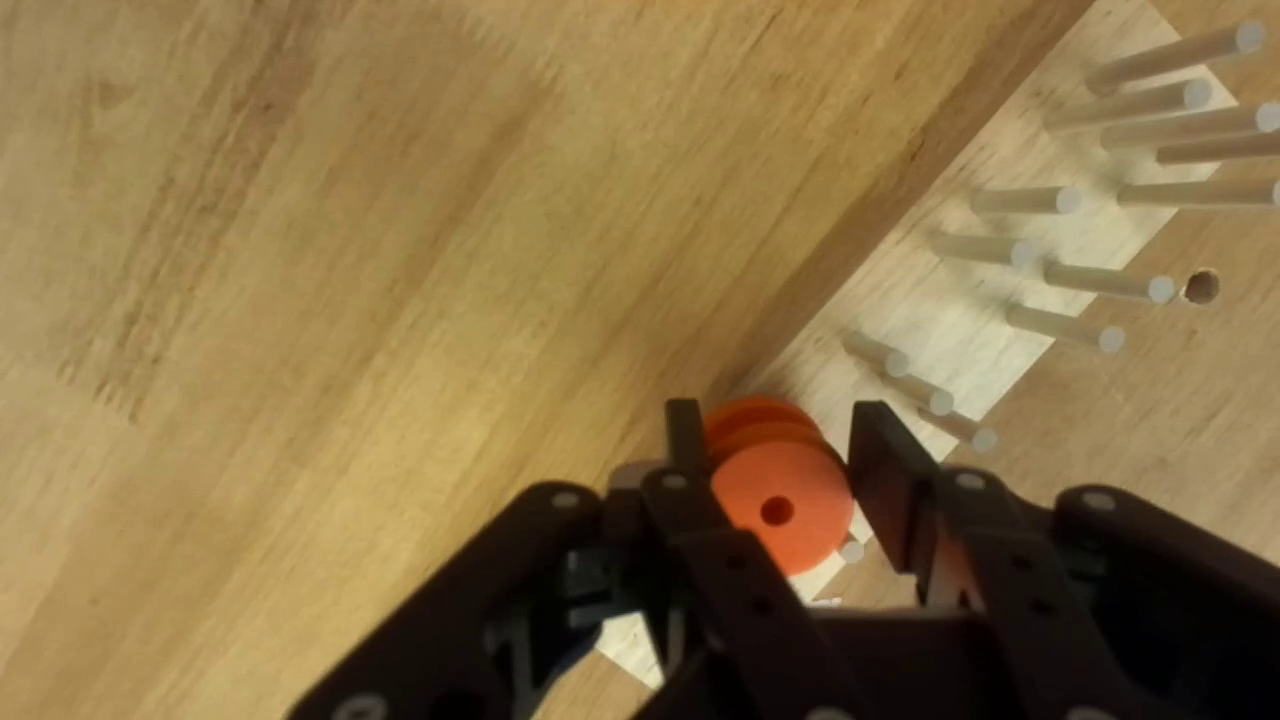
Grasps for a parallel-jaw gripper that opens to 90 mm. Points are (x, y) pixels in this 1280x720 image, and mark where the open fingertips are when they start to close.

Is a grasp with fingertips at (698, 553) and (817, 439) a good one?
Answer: No

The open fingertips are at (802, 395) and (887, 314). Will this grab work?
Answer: No

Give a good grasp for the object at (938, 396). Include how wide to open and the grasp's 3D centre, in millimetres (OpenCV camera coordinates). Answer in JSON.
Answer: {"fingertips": [[873, 428], [959, 350]], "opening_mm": 30, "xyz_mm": [71, 6, 190]}

